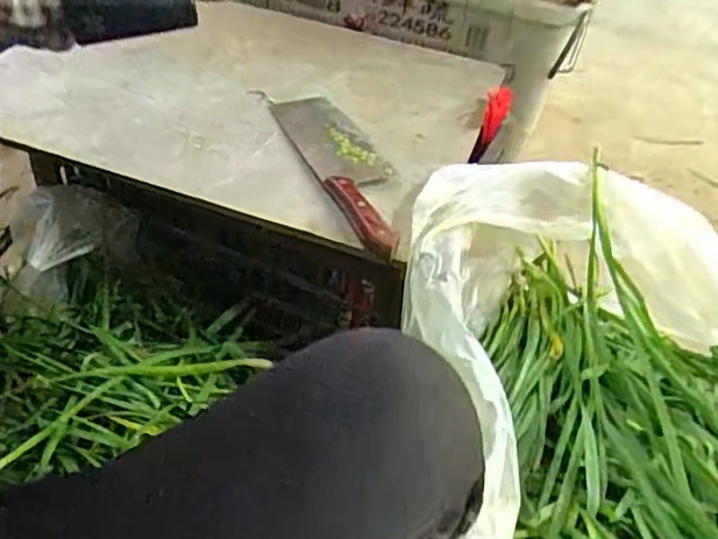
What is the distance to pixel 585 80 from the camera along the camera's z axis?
140.5 cm

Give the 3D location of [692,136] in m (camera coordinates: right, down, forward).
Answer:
(0.650, -0.259, 1.370)

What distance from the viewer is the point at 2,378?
0.698 meters

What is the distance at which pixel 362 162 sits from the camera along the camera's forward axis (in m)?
0.721

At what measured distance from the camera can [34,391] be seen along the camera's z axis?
0.642 meters

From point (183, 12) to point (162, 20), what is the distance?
14mm

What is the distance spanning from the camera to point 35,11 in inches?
15.23

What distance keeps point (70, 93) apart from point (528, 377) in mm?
581

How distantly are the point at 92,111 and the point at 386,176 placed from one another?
0.338 meters

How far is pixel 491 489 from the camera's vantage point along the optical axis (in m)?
0.410

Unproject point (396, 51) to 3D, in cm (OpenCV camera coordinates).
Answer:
(4.8, -28.5, 90.6)

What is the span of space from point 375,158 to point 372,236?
126 millimetres

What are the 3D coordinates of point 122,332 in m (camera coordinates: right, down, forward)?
(-0.249, 0.066, 0.721)

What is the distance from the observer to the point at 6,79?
75.4 centimetres

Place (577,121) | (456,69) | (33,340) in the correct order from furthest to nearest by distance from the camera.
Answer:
1. (577,121)
2. (456,69)
3. (33,340)

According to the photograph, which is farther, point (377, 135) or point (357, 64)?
point (357, 64)

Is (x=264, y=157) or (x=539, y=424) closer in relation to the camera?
(x=539, y=424)

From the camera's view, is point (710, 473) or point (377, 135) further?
point (377, 135)

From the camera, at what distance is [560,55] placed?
91.8 centimetres

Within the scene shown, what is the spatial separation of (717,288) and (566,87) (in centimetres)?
89.0

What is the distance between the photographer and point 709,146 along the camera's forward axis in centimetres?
136.7

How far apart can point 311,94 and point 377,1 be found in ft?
0.867

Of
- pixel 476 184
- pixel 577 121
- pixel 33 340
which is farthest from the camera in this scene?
pixel 577 121
